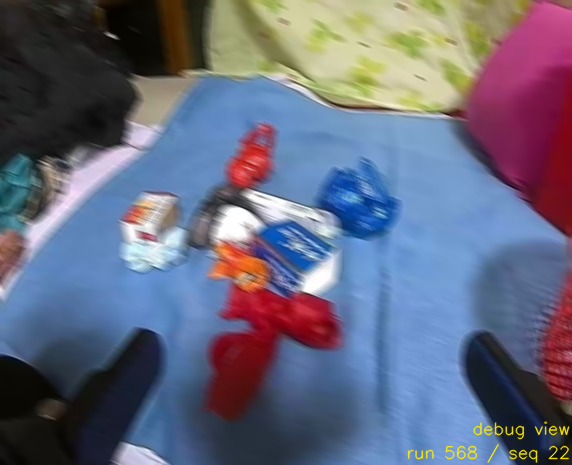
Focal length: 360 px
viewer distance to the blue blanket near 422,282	0.371 m
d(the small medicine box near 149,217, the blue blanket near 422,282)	0.336 m
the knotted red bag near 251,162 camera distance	0.546 m
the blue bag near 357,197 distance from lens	0.417 m
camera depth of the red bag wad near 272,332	0.306 m
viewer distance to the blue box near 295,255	0.370 m
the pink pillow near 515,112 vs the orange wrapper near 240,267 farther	the pink pillow
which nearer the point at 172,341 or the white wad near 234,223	the point at 172,341
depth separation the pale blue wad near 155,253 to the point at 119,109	0.373 m
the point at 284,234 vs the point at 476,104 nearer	the point at 284,234
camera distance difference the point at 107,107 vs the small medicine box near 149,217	0.288 m
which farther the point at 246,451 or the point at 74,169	the point at 74,169
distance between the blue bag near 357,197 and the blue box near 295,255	0.109 m
